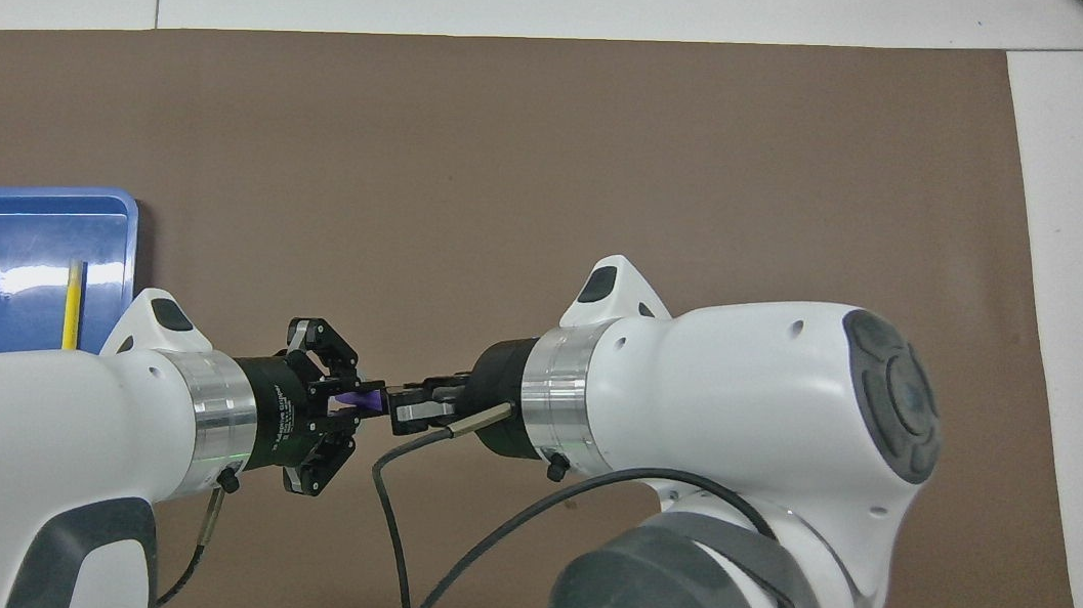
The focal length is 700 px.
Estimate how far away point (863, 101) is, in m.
0.93
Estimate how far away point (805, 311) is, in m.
0.30
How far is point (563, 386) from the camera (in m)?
0.37
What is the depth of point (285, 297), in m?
0.89
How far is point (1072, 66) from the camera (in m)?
0.94
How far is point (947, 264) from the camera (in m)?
0.89
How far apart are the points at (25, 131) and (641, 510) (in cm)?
91.6
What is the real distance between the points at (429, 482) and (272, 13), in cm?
64.6
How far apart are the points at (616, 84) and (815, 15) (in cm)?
28.7
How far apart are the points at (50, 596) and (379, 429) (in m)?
0.55
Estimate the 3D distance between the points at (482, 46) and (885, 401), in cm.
77.6
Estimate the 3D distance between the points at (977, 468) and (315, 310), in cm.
83.8
